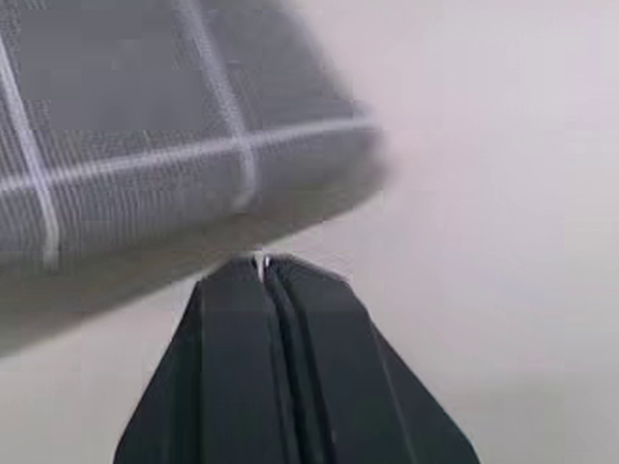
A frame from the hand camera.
point (87,85) z distance from camera = 4.6 inches
point (8,206) z distance from camera = 4.0 inches
point (242,12) z distance from camera = 5.6 inches
